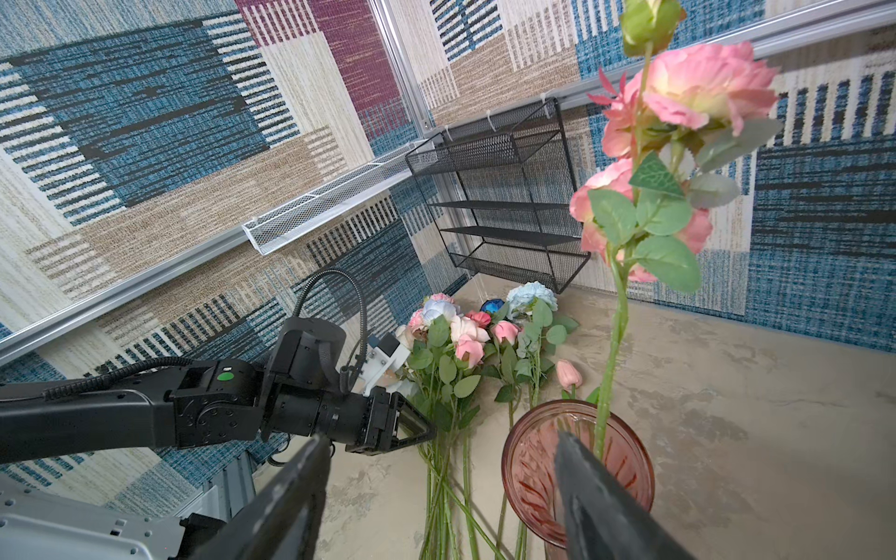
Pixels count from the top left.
Forward gap along the gripper's axis between gripper tips and the big leaf located at (664,255)? Report lengths in inches. Tell me briefly.
Roughly 3.6in.
Please report the distance between the fingertips and the stem located at (620,273). Report lengths in inches. Tell me briefly.
Looks like 6.0in.
How far laterally do the gripper fingers have to travel to be aligned with the big leaf located at (664,255)? Report lengths in inches. Tell me briefly.
It's 4.6in right.
how far is the big leaf located at (664,255) off the gripper line vertically in the hand cam
Report lengths in inches. Tell me briefly.
Jog 0.9in up.
